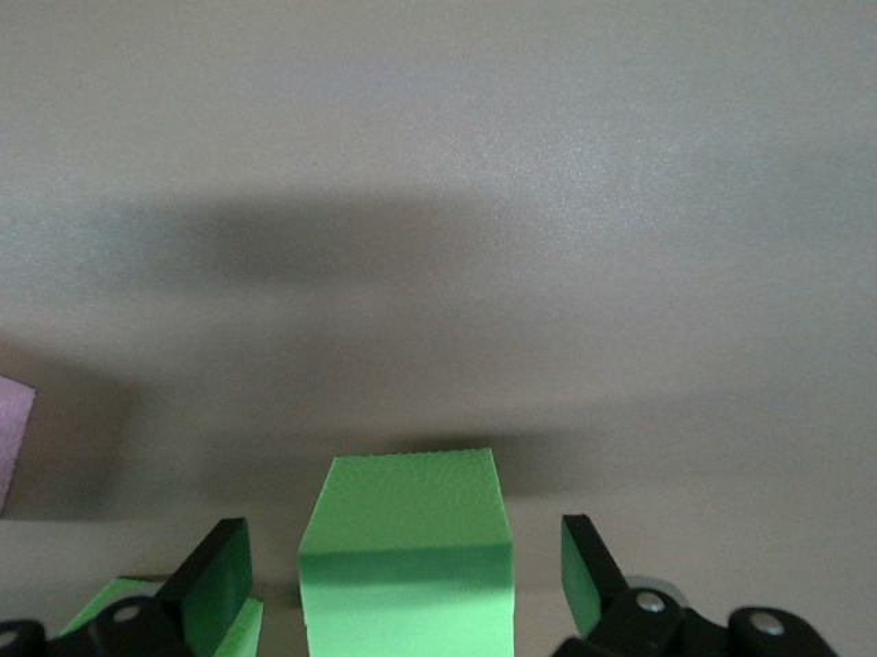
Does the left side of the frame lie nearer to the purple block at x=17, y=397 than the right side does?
Yes
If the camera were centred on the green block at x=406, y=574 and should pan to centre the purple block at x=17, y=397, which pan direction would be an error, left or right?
Right
